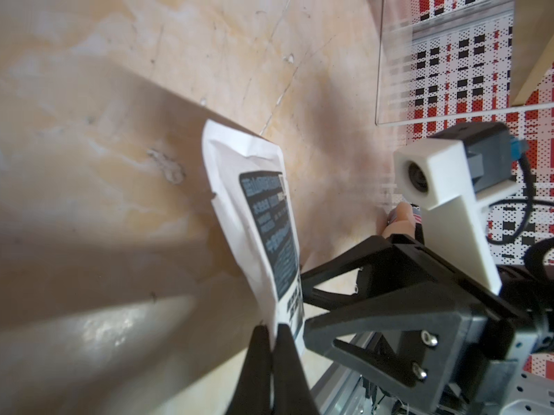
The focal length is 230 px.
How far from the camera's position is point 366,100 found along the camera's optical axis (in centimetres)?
32.1

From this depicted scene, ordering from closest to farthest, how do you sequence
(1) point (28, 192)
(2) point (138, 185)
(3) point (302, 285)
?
(1) point (28, 192) → (2) point (138, 185) → (3) point (302, 285)

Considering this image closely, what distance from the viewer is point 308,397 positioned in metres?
0.06

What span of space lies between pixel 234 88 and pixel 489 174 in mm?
139

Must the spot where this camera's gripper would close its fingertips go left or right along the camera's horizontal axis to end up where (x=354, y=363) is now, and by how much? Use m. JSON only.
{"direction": "right", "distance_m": 0.049}

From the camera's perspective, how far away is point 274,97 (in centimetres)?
14.4

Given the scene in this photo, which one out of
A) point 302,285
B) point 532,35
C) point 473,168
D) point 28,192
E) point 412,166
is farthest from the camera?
point 532,35

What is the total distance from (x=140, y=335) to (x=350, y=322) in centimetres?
10.3

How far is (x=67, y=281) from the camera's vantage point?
6.6 centimetres

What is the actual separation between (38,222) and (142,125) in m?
0.04

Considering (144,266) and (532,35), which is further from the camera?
(532,35)

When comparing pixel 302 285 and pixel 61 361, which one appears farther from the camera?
pixel 302 285

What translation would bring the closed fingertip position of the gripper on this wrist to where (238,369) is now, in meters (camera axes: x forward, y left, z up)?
(0.035, 0.019, -0.035)

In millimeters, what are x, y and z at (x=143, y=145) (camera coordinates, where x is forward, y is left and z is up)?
(81, 47, 20)

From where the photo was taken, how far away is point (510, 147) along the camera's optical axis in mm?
123

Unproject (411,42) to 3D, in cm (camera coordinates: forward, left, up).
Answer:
(68.9, -39.0, 45.2)

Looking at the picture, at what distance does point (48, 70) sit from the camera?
0.06 metres

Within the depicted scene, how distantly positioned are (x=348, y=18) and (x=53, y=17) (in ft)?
0.89

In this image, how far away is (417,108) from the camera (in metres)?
0.73

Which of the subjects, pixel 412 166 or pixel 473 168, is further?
pixel 412 166

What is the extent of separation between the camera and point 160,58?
0.08 meters

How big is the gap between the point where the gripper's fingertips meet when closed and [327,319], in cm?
5.2

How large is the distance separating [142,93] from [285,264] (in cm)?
8.8

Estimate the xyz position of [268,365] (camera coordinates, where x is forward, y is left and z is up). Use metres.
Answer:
(0.073, 0.003, -0.046)

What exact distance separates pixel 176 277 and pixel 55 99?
0.07 metres

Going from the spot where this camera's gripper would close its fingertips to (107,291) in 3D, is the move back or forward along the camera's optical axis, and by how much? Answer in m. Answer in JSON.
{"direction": "back", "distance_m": 0.021}

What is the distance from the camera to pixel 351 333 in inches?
5.26
